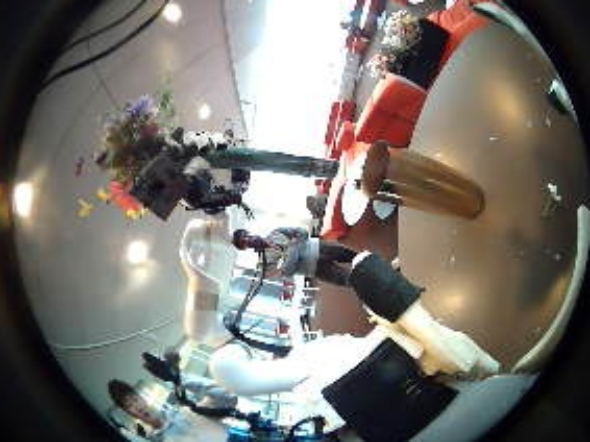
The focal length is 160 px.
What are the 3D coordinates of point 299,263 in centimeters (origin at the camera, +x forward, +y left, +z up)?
(129.5, -3.3, -35.7)

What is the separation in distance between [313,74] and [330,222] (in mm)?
4065

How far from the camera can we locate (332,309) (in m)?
2.94

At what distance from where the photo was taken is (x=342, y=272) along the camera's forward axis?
1.28 metres

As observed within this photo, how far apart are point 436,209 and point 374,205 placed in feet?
6.50

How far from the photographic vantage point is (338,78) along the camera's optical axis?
325.0 cm

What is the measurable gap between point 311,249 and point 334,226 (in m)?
1.57

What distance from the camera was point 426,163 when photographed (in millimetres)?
197

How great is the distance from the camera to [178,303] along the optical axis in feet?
6.64

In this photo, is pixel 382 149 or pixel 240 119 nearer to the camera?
pixel 382 149

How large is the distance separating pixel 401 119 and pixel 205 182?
169.0 cm

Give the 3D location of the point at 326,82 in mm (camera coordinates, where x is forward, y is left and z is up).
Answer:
(3369, -853, 3886)

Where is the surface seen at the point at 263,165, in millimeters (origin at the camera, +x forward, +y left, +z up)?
(226, 48, 82)

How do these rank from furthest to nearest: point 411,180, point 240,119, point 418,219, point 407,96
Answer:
point 240,119 → point 407,96 → point 418,219 → point 411,180

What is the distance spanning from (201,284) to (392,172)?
0.45 metres

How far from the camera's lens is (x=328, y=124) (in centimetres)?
392.9

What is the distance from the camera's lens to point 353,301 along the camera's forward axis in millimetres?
2199

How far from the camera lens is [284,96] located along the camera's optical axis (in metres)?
3.67

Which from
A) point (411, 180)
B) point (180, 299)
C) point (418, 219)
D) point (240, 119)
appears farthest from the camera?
point (240, 119)

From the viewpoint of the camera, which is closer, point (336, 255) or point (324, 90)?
point (336, 255)

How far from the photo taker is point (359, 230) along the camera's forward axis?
8.458 ft

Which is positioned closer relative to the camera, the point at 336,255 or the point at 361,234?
the point at 336,255

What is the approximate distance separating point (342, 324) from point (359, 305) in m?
0.64
